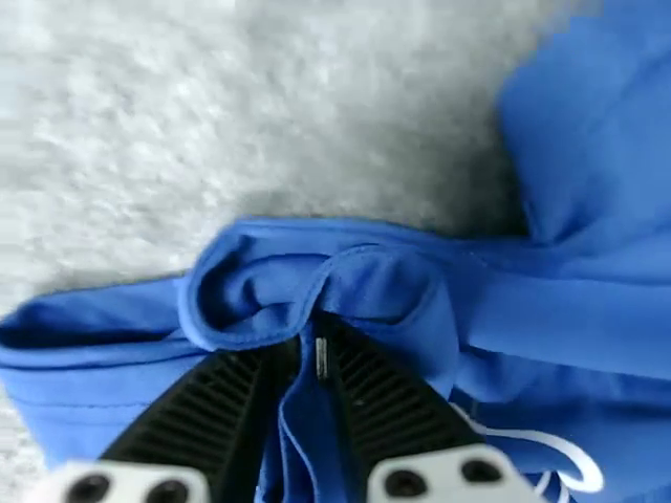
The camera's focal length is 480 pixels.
### Which of point (439,463) and point (159,119) is the camera farther from?
Point (159,119).

### Give me the range from the camera to point (276,238). Give it in m.
0.114m.

### Point (613,19) and point (219,121): which is further from the camera?
Point (219,121).

### nearer the camera? point (605,77) or point (643,436)
Point (605,77).

